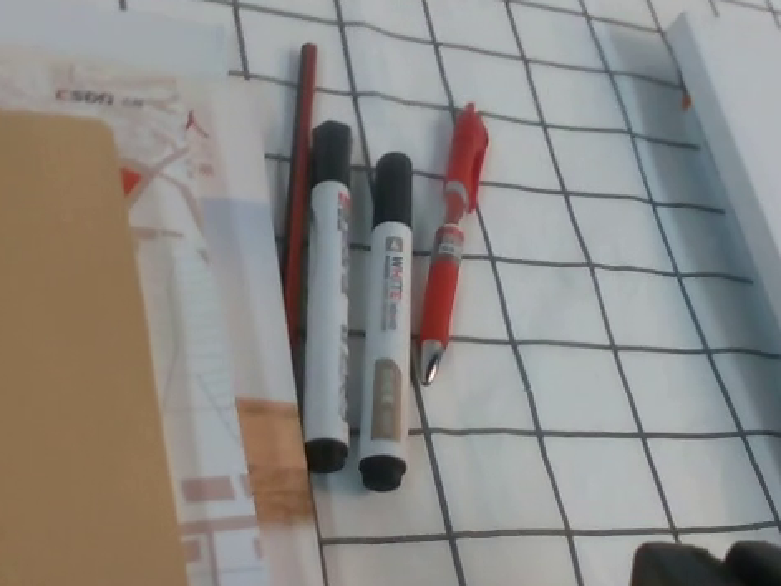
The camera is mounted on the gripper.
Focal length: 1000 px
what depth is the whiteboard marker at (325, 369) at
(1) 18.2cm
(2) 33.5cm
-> 2
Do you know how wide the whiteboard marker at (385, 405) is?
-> 1.5cm.
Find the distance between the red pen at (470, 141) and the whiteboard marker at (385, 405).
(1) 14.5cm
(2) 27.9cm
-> 1
